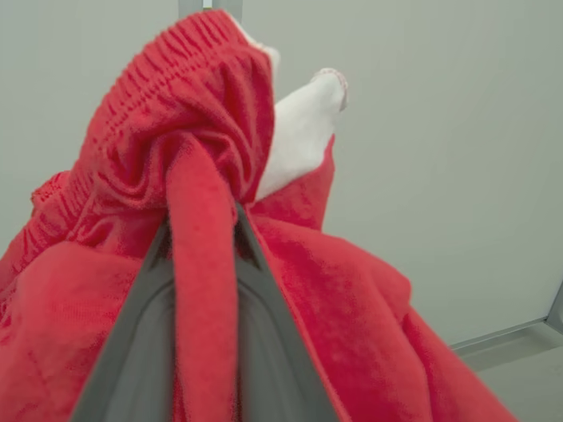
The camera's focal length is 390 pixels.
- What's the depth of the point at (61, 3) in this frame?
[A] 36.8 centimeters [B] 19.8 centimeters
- [A]
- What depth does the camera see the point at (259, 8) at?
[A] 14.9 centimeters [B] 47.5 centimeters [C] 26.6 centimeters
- [B]
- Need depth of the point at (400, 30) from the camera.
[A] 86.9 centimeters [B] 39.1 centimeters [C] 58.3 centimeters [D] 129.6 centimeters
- [C]
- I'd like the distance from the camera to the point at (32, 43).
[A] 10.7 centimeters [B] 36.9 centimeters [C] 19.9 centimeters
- [B]
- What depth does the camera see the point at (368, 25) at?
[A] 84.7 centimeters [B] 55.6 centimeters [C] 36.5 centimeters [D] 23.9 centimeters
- [B]
